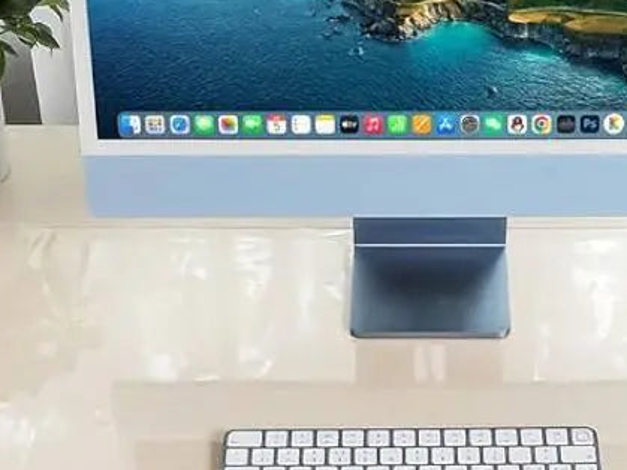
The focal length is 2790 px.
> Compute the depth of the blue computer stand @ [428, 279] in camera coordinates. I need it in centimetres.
Around 225.7cm.
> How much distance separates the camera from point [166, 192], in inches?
It's roughly 85.4in from the lens.
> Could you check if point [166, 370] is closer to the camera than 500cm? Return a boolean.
True
